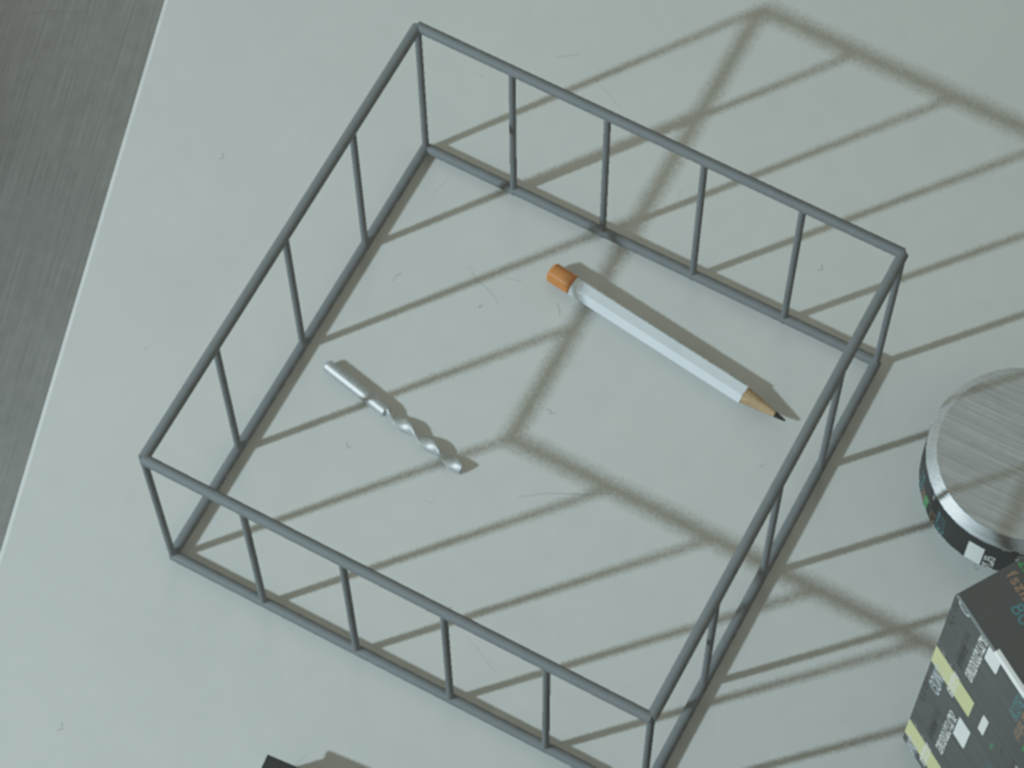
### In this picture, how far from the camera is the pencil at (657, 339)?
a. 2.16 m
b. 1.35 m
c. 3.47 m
b.

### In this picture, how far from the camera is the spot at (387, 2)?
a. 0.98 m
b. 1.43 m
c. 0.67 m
b.

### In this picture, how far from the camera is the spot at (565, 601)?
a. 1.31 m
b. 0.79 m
a.

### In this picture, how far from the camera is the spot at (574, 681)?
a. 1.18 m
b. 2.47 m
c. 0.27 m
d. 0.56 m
a.

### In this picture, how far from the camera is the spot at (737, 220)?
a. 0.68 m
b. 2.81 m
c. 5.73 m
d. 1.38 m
d.

